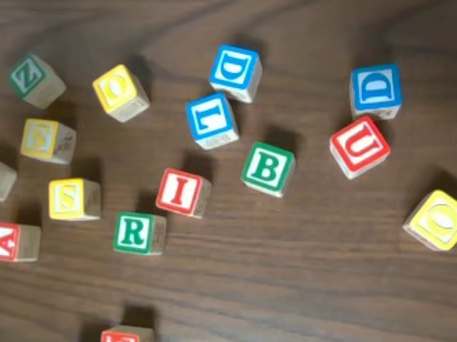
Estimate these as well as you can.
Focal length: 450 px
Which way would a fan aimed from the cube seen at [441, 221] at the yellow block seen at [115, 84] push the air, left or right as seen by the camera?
Left.

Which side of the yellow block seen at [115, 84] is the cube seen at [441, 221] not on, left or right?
Left.

